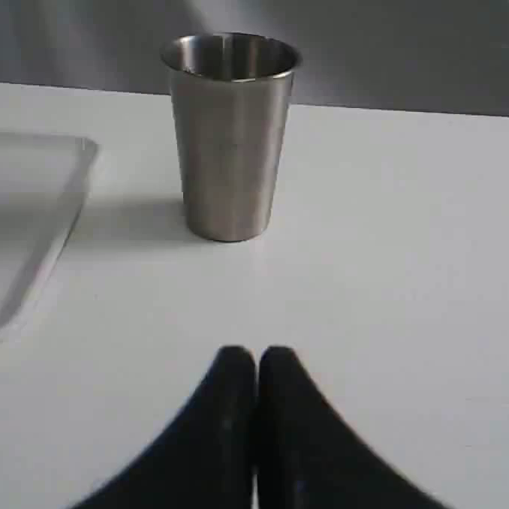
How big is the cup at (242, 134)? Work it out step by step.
Physical size ≈ 13.8 cm
Endpoints: (226, 32), (258, 235)
Size in pixels = √((258 - 226)² + (235 - 32)²) = 206 px
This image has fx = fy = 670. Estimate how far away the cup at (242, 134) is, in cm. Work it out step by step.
Distance from the camera = focal length × physical size / size in pixels = 670 × 13.8 / 206 = 44.9 cm
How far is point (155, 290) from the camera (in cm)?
42.1
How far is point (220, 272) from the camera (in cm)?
44.0
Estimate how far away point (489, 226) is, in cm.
50.6
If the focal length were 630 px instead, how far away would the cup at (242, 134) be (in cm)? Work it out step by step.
Distance from the camera = focal length × physical size / size in pixels = 630 × 13.8 / 206 = 42.2 cm
